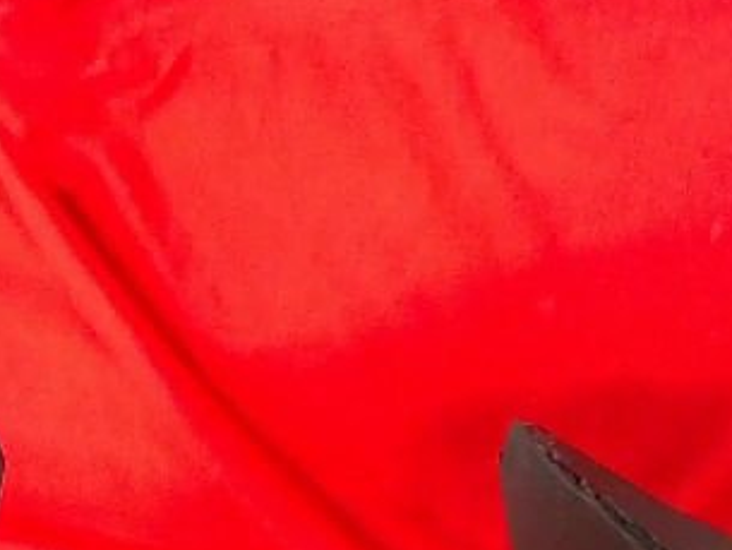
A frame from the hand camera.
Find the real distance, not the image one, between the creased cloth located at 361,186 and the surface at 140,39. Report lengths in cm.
7.6 cm

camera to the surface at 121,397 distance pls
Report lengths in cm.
28.6 cm

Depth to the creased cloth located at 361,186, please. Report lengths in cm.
26.6 cm

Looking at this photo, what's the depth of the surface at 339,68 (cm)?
26.2 cm

